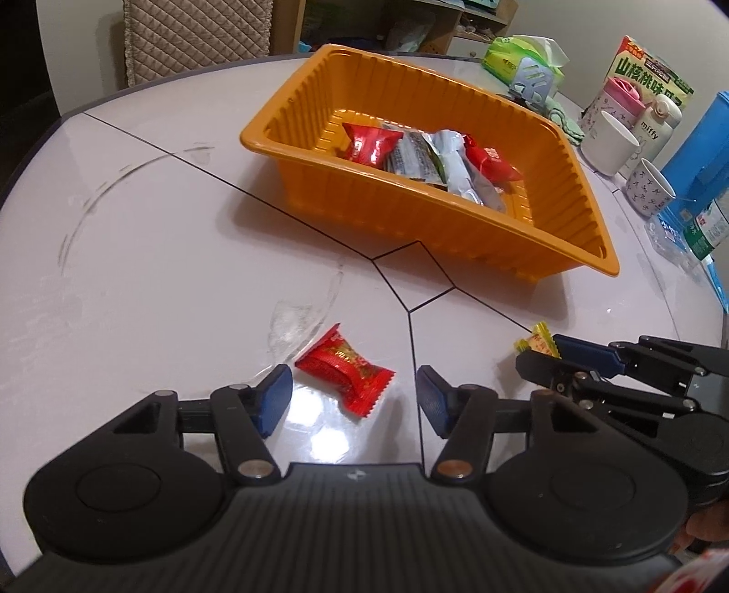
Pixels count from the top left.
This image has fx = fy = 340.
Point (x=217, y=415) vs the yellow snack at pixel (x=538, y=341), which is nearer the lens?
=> Point (x=217, y=415).
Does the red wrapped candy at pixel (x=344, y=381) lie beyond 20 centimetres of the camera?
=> No.
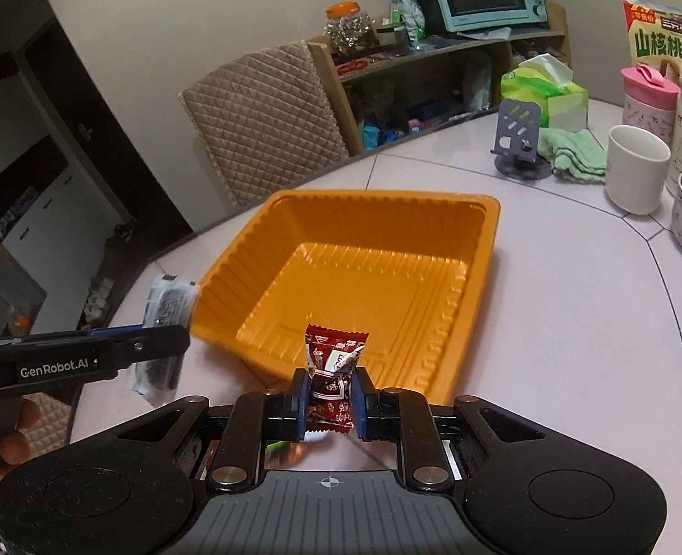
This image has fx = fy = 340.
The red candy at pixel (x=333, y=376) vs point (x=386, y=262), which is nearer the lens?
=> The red candy at pixel (x=333, y=376).
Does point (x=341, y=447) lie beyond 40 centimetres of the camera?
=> No.
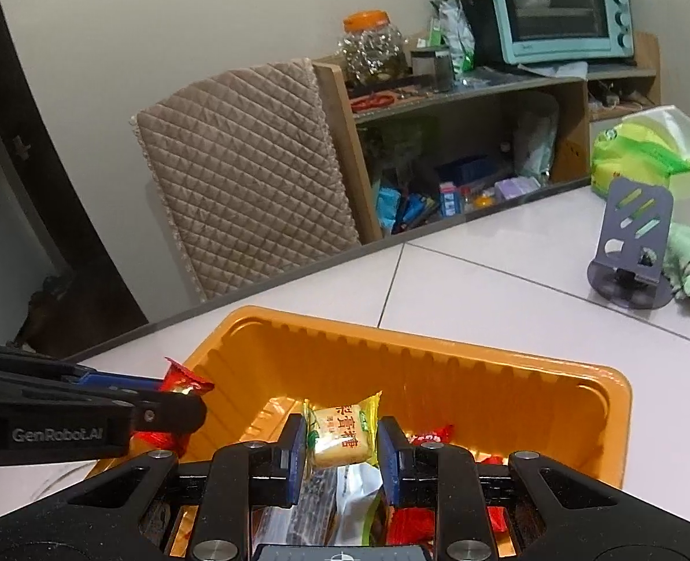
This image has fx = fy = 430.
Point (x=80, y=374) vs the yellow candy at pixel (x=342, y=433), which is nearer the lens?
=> The yellow candy at pixel (x=342, y=433).
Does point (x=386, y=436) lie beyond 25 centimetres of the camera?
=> No.
